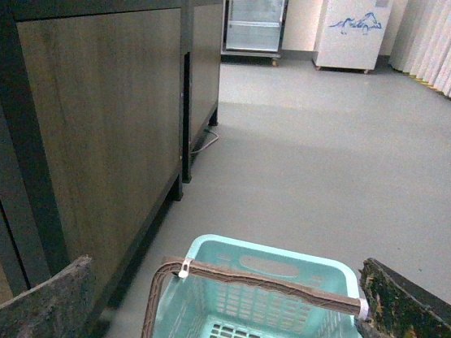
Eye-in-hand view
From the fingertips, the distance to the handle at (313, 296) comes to 299 millimetres.
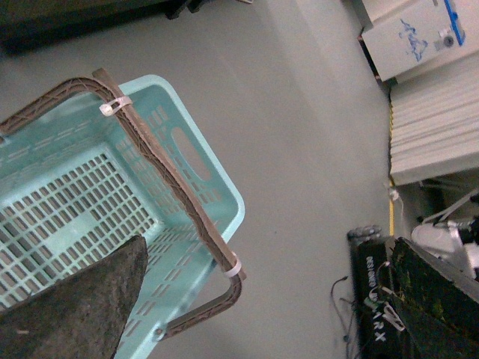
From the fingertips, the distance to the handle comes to 231 millimetres.
